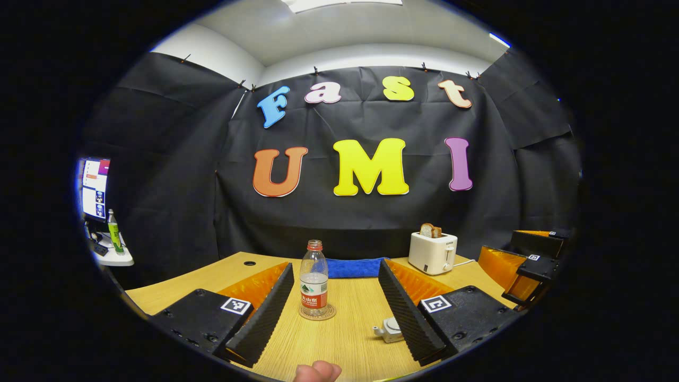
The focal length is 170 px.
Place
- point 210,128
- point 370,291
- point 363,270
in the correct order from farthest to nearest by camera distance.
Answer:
point 210,128 → point 363,270 → point 370,291

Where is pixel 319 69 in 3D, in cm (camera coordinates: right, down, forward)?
(-14.7, -104.3, 91.7)

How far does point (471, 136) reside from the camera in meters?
0.648

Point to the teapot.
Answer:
[390, 330]

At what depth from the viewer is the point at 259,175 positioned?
77.0 cm

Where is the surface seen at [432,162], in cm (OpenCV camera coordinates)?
(43.0, -16.9, 68.9)

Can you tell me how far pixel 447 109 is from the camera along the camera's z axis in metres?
0.692

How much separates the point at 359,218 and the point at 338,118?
572 mm

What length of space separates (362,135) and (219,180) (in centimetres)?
79.5

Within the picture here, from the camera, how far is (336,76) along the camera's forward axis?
33.70 inches

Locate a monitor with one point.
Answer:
(94, 187)

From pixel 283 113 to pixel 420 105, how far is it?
79.3 cm

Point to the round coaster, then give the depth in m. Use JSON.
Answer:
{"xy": [329, 313], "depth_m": 0.293}

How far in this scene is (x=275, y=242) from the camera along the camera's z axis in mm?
716

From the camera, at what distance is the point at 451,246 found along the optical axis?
42.8 cm

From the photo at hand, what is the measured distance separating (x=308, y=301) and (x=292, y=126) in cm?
88.5

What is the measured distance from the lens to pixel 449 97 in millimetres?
702

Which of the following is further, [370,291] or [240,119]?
[240,119]

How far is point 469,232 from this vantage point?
0.626 metres

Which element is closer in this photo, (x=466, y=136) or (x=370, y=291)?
(x=370, y=291)

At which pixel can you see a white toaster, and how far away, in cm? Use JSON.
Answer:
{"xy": [432, 252], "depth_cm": 45.3}
